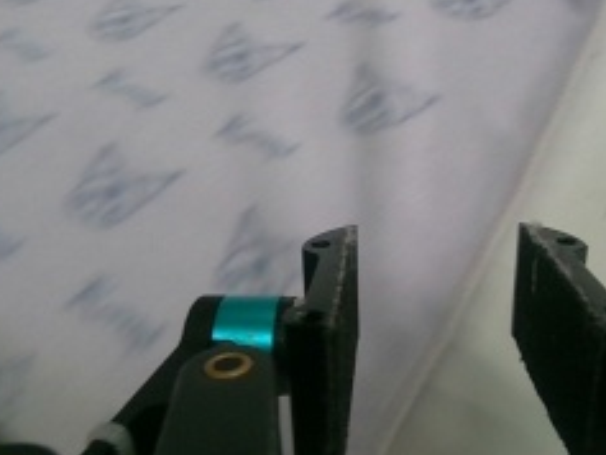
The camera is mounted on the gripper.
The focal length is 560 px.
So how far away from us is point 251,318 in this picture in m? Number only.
0.081
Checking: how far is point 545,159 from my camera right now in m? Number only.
0.141
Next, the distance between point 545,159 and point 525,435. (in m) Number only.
0.073
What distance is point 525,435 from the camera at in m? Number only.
0.105
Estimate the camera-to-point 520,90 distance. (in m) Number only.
0.157
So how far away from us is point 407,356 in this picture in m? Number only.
0.120
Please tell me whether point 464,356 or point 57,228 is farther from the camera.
point 57,228
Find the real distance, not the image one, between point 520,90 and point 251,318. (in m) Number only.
0.116
